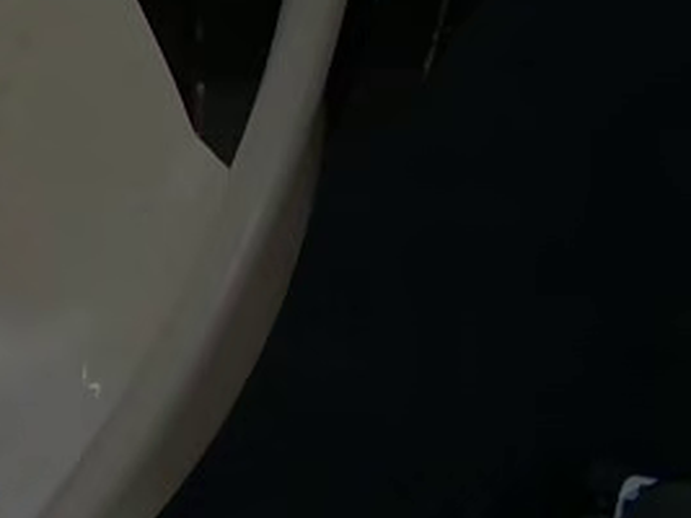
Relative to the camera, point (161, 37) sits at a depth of 7 cm.
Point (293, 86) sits 6 cm from the camera.
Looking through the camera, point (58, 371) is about 12 cm away.
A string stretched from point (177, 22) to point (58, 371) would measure 6 cm.
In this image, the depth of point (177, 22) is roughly 7 cm.
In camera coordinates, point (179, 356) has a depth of 6 cm.
